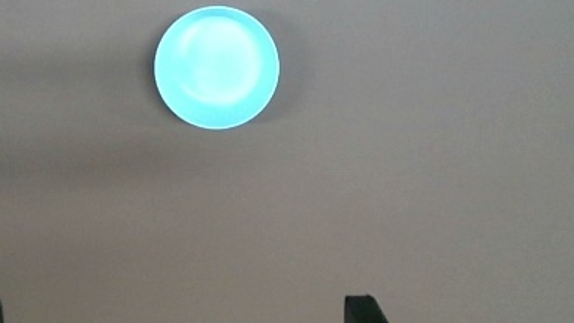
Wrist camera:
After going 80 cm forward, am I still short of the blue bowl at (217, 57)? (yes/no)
no
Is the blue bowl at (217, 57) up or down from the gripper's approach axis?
up
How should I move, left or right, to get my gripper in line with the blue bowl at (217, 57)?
right
